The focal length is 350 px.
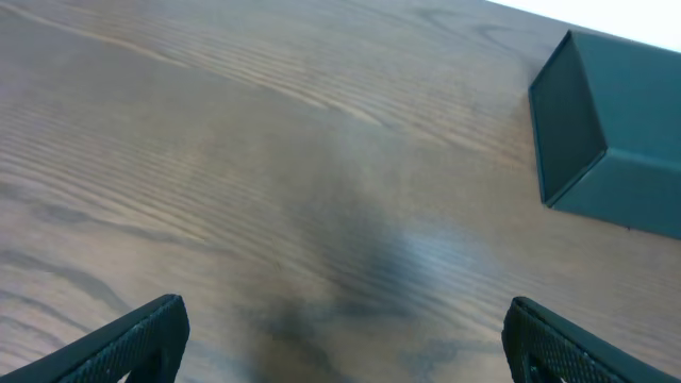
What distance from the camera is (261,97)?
368mm

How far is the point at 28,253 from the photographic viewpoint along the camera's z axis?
0.823 feet

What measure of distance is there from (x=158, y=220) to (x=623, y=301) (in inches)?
15.25

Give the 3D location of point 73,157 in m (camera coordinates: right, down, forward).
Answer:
(-0.237, -0.030, 0.300)

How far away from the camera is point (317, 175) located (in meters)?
0.320

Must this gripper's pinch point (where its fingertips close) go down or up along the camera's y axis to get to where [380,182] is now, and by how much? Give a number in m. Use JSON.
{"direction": "up", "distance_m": 0.042}

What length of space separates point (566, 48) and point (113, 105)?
46.7 cm

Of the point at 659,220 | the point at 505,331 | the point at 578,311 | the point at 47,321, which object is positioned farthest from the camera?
the point at 659,220

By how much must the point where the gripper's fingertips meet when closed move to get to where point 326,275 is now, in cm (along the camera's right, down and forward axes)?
(-1.2, 3.1, 17.2)

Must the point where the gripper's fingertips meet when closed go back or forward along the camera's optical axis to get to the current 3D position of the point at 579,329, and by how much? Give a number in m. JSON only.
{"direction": "back", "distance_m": 0.022}

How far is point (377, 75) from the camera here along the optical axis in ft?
1.348

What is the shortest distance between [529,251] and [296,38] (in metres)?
0.357

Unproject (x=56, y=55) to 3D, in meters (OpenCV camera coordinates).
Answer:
(-0.309, -0.147, 0.370)

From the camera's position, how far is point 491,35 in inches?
19.37

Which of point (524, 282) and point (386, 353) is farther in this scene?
point (524, 282)

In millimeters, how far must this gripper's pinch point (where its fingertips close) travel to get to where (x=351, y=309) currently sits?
169

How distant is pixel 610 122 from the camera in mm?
278

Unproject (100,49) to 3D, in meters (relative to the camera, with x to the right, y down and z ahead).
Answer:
(-0.272, -0.160, 0.383)

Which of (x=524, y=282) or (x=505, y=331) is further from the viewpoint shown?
(x=524, y=282)

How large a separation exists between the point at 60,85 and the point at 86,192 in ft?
0.477

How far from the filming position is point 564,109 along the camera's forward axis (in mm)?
334

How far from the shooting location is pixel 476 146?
36.5cm

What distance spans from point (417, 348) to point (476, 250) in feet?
0.327

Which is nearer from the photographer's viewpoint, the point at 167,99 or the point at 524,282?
the point at 524,282

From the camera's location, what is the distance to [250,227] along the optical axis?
0.283 m

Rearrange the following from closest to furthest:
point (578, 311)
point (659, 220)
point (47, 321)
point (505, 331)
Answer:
point (505, 331) → point (47, 321) → point (578, 311) → point (659, 220)

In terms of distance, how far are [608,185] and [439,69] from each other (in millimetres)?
230
